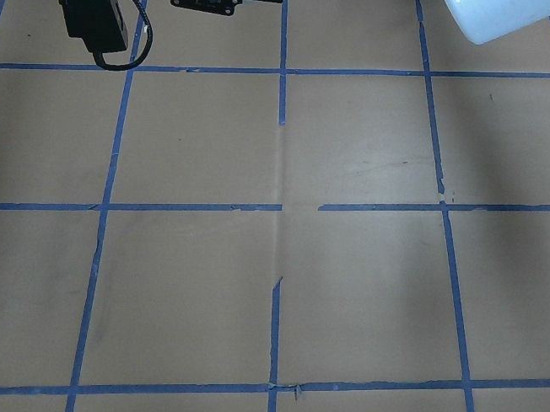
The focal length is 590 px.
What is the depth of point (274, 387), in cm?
73.5
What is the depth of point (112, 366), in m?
0.734
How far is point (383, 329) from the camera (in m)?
0.771
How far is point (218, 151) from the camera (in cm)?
89.4
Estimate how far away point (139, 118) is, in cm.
91.2
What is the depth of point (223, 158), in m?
0.889
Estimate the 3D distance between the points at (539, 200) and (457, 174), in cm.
12.5
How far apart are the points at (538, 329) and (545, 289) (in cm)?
5.6
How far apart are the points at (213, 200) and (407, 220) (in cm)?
28.3
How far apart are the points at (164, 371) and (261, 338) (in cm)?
12.7
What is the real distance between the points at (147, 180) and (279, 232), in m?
0.212
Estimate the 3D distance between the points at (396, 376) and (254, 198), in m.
0.309
